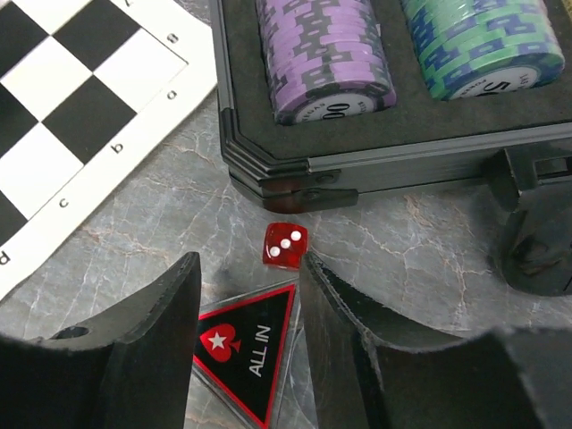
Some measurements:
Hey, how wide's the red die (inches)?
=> approximately 0.7 in
